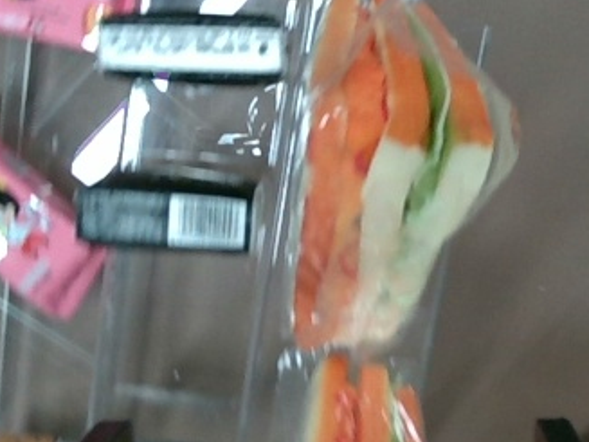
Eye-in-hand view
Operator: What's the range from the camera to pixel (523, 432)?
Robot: 18.6 inches
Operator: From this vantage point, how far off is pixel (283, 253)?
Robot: 17.3 inches
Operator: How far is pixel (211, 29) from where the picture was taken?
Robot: 11.3 inches
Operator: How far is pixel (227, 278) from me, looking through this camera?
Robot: 17.9 inches
